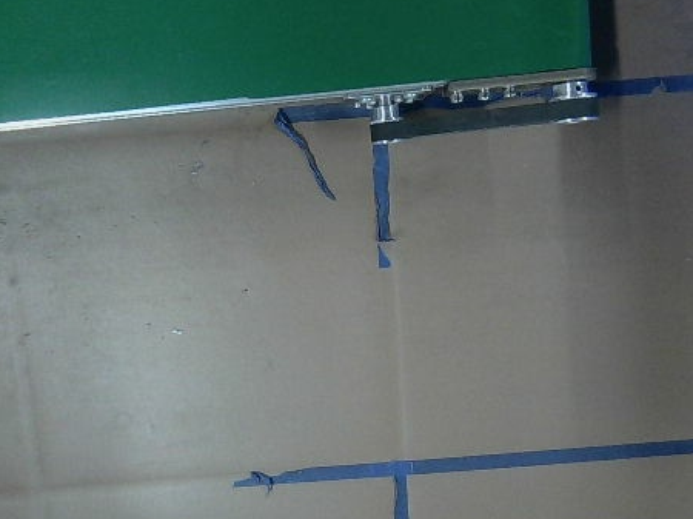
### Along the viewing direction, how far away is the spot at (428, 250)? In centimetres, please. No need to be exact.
47 cm

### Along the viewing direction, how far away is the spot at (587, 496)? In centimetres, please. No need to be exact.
49 cm

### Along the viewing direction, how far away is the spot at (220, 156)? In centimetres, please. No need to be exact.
46 cm

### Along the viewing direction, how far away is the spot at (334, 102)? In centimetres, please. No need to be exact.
41 cm

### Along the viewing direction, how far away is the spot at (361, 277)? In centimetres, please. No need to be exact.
47 cm

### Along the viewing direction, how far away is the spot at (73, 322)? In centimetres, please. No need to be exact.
47 cm

